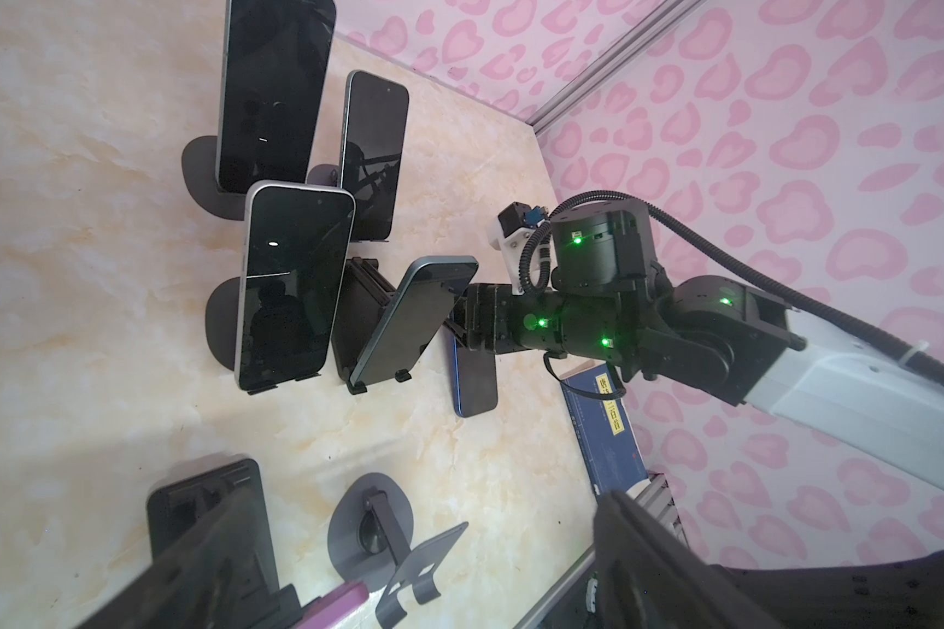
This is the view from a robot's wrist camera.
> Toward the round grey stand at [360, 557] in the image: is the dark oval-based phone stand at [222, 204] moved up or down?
down
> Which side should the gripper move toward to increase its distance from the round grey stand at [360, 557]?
right
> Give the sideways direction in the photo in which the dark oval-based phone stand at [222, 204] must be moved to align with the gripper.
right
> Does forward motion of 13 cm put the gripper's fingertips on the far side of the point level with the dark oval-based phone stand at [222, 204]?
no
